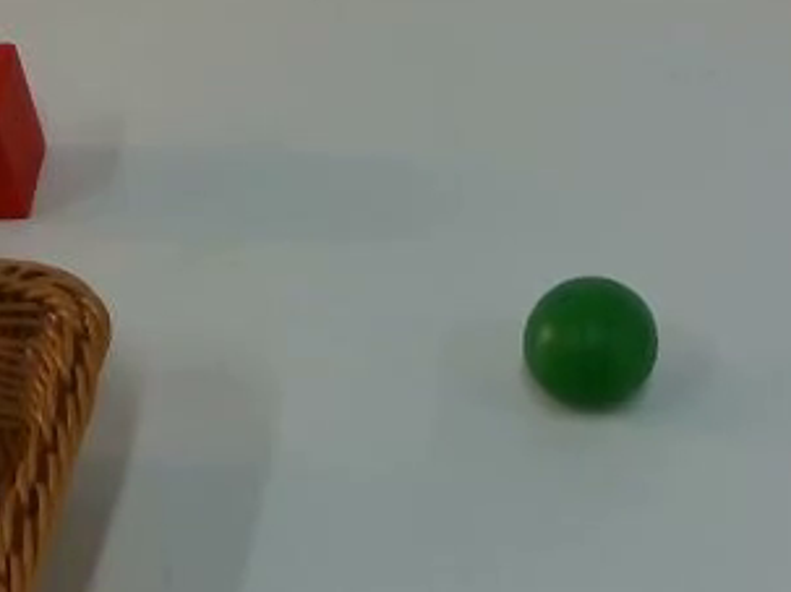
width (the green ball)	4.4 cm
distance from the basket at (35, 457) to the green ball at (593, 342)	18.3 cm
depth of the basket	45.9 cm
